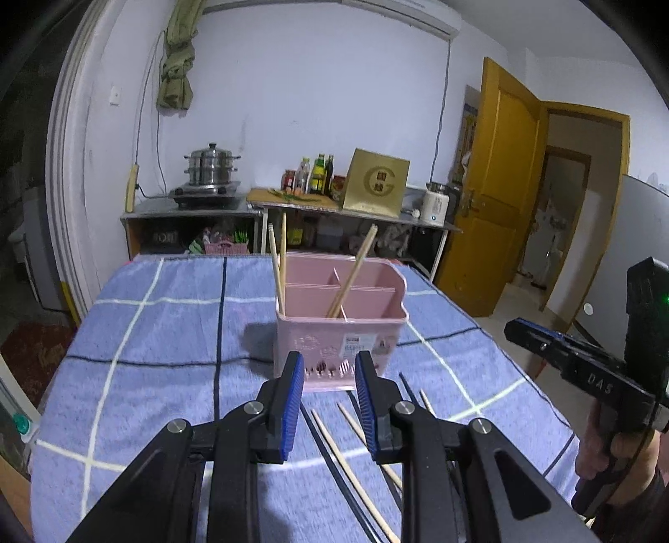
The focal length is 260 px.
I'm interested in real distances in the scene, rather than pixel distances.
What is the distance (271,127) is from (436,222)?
111.8 centimetres

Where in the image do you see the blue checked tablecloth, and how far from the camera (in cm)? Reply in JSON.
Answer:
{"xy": [167, 326], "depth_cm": 34.5}

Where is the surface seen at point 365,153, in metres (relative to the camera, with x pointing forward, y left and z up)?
(1.080, -0.159, 0.655)

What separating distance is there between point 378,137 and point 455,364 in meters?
1.543

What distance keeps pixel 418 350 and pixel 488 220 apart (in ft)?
5.018

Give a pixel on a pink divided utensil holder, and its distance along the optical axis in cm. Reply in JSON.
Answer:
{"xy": [341, 330], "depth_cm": 26.5}

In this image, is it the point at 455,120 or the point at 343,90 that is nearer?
the point at 343,90

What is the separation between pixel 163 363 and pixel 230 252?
96.4cm

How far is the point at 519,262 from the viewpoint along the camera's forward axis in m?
2.864

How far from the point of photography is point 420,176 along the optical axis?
5.288ft

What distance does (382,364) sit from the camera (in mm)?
311

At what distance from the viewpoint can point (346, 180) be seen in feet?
3.940

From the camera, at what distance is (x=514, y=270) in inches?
111.55

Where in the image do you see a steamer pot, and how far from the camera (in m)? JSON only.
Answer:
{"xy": [211, 167], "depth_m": 1.065}

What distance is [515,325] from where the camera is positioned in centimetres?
17.0

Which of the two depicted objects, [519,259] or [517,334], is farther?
[519,259]

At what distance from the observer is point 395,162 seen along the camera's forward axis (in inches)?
43.46

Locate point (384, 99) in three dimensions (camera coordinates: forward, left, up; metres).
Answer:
(1.293, -0.340, 1.248)

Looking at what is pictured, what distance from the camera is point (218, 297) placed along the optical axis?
439 millimetres

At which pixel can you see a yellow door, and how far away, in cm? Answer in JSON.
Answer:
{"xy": [494, 188], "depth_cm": 134.8}

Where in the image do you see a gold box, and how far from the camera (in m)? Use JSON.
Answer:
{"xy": [374, 184], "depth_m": 1.154}
